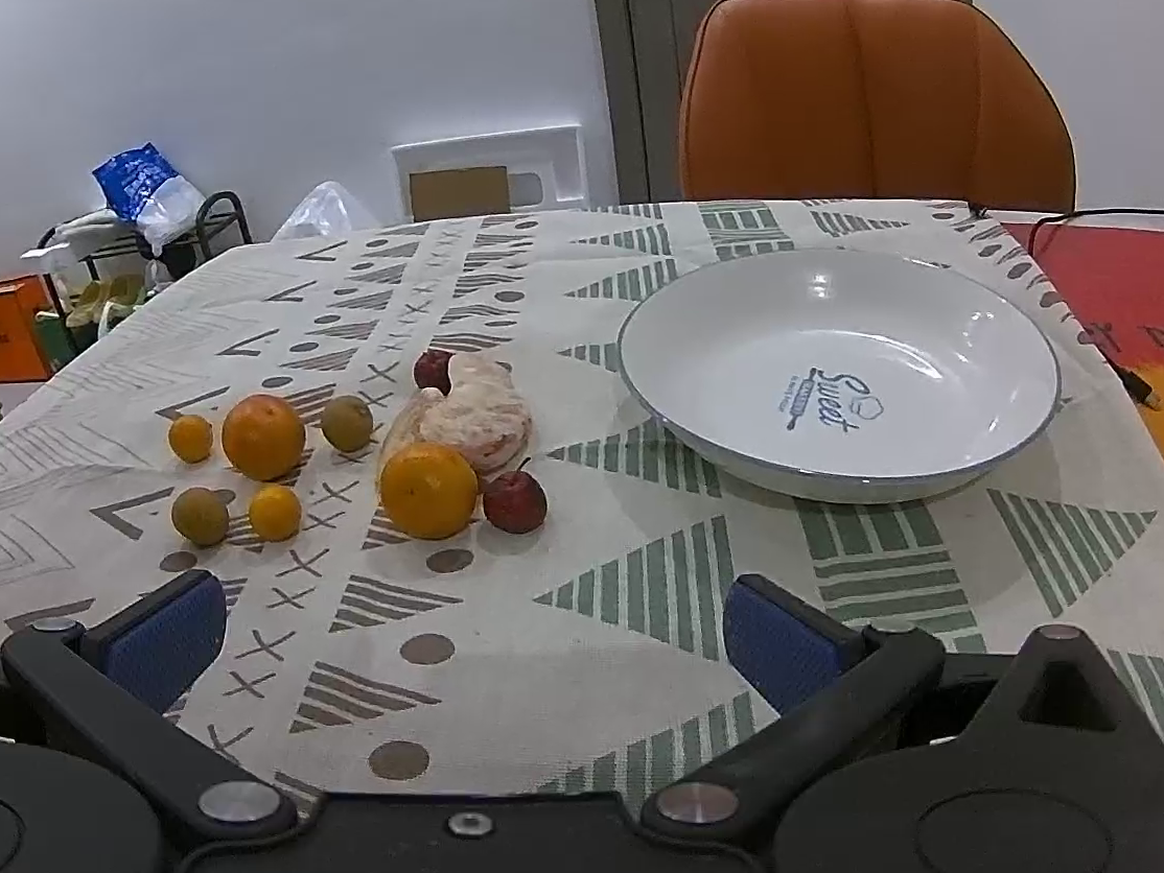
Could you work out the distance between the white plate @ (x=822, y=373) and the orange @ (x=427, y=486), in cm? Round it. About 21 cm
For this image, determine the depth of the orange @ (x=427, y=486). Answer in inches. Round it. About 12 in
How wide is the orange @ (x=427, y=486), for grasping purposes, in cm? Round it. About 4 cm
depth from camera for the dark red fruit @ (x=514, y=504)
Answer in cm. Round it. About 31 cm
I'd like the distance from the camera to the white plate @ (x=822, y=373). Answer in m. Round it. About 0.36 m
